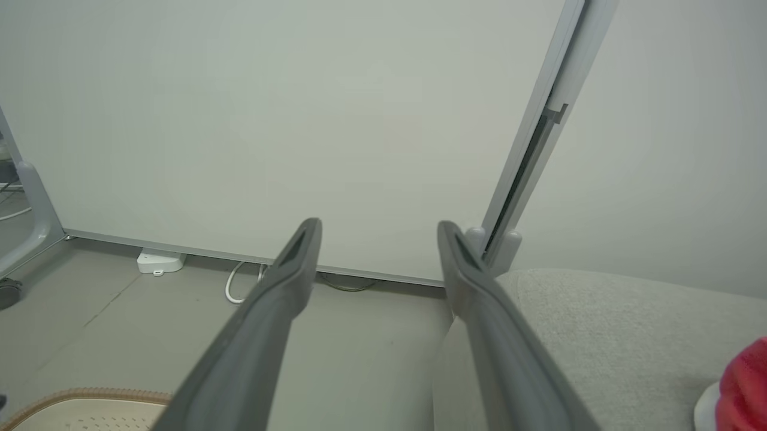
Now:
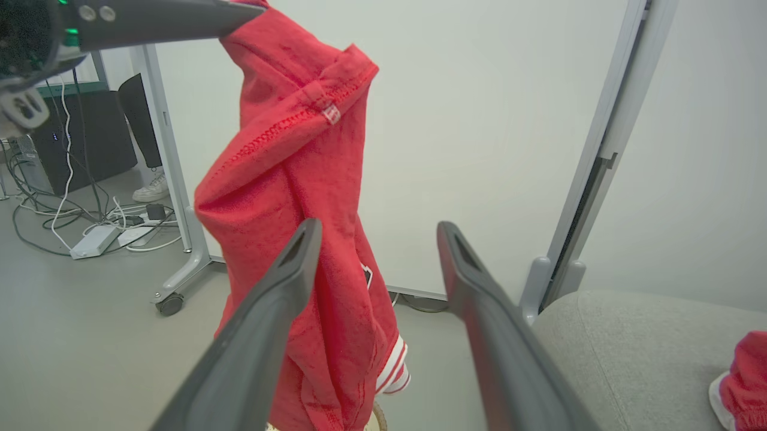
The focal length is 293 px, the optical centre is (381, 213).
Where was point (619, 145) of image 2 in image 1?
[570, 95]
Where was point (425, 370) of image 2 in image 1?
[340, 362]
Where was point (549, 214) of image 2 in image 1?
[487, 177]
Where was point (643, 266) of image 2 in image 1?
[579, 237]
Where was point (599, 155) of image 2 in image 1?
[546, 108]
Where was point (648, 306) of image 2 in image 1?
[600, 291]
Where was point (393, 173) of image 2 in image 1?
[297, 119]
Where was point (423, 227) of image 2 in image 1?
[339, 191]
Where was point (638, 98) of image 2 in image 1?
[597, 35]
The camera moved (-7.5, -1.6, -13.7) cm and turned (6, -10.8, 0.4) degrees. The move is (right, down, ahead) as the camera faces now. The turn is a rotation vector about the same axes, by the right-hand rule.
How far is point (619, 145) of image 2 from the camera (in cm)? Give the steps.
In image 1: (570, 95)
Lens distortion: too large to triangulate
Depth ≈ 55.8 cm
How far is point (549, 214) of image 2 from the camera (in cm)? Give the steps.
In image 1: (487, 177)
Lens distortion: small
With the camera's turn undone = (487, 177) rotated by (-6, 10.8, -0.4) degrees = (554, 205)
Disparity in y = 205 - 214 = -9 px, too small to triangulate
Depth ≈ 64.5 cm
